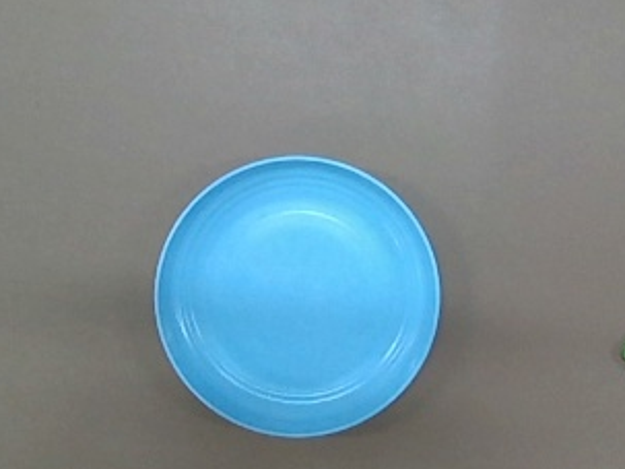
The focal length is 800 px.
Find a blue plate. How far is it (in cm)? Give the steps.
Position in the image: (295, 277)
Opposite edges: (155, 297), (438, 297)
Size in pixels = 438 - 155 = 283 px
Physical size ~ 19.8 cm
Depth = focal length * physical size / size in pixels = 800 * 19.8 / 283 = 56.0 cm
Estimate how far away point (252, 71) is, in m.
0.567
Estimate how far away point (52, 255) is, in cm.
57.0
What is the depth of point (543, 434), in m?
0.595
